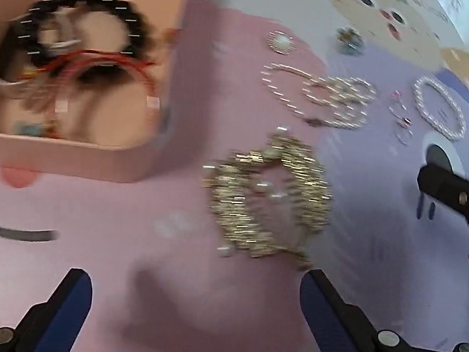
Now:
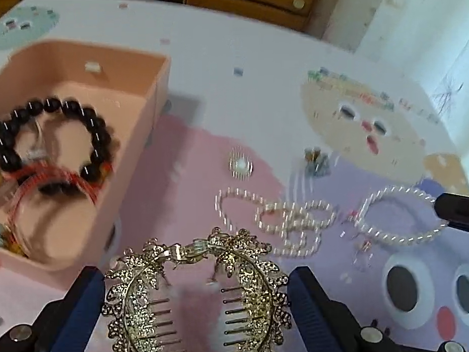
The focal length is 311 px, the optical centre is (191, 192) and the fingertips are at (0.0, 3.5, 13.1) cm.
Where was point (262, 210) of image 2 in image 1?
[309, 83]
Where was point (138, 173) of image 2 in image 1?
[181, 53]
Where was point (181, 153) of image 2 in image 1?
[219, 32]
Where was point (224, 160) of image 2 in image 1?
[263, 38]
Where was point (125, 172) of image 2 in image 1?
[170, 50]
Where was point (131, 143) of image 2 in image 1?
[170, 22]
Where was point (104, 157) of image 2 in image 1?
[143, 37]
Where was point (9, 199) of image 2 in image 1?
[42, 96]
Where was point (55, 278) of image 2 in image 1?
[118, 165]
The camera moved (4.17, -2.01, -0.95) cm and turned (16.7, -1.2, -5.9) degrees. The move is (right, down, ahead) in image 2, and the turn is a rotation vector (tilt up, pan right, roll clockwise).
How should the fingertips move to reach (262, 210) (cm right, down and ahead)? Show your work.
In image 1: (309, 83)
Lens distortion: too large to triangulate
Depth by eye ≈ 21.7 cm
Right of the camera = (x - centre x) · depth / focal length = (262 - 191) · 21.7 / 311 = 5.0 cm
Down from the camera = (y - centre y) · depth / focal length = (210 - 192) · 21.7 / 311 = 1.3 cm
Offset = (right, down, depth) - fingertips = (5.0, 1.3, 21.7) - (0.0, 3.5, 13.1) = (5.0, -2.2, 8.6) cm
Would the fingertips close on that exact spot? no
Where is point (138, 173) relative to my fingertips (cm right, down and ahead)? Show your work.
In image 1: (181, 53)
Lens distortion: large, but it has little effect on this depth
With the camera's turn undone = (181, 53) rotated by (-16.7, 1.2, 5.9) degrees = (197, 152)
Shift in x = 197 - 138 = 59 px
Pixels from centre = 197 - 191 = 6 px
Depth = (focal length · move right - pixels from centre · move ahead) / shift = (311 · 4.17 - 6 · (-0.95)) / 59 = (1296.87 - (-5.7)) / 59 = 1302.57 / 59 = 22.1 cm
Right of the camera = (x - centre x) · depth / focal length = (138 - 191) · 22.1 / 311 = -3.8 cm
Down from the camera = (y - centre y) · depth / focal length = (173 - 192) · 22.1 / 311 = -1.4 cm
Offset = (right, down, depth) - fingertips = (-3.8, -1.4, 22.1) - (0.0, 3.5, 13.1) = (-3.8, -4.9, 9.0) cm
Would the fingertips close on that exact spot? no
